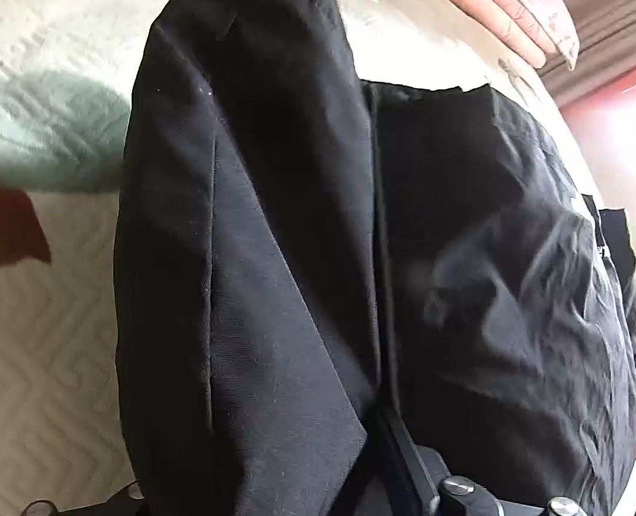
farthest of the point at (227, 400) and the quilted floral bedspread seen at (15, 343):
the quilted floral bedspread seen at (15, 343)
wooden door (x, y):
wooden door not visible
